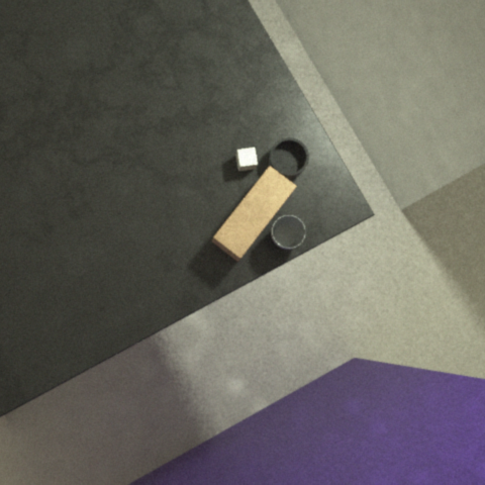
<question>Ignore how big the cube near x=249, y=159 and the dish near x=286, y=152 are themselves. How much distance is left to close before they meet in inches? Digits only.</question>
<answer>0.9</answer>
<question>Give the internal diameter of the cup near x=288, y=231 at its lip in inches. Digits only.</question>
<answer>2.1</answer>
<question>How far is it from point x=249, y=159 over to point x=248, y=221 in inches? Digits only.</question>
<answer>4.5</answer>
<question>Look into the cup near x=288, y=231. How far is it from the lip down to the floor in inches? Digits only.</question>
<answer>1.6</answer>
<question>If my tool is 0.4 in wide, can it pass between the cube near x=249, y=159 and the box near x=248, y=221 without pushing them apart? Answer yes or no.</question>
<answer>Yes</answer>
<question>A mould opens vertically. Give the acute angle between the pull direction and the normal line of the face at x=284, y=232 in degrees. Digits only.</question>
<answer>0</answer>
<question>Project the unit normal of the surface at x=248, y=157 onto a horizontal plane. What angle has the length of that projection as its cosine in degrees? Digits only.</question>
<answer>90</answer>
